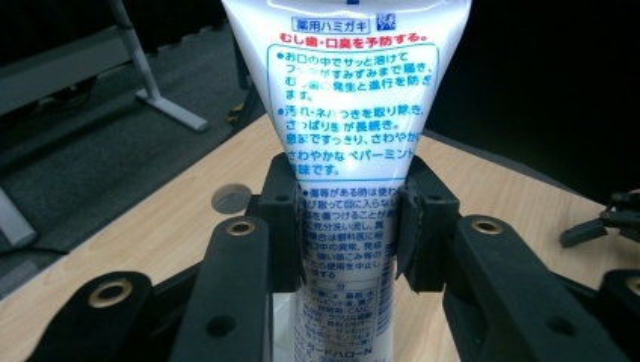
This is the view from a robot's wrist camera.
- white toothpaste tube visible: yes
- distance from camera to the point at (x=178, y=290) (inches): 2.7
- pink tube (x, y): no pink tube visible
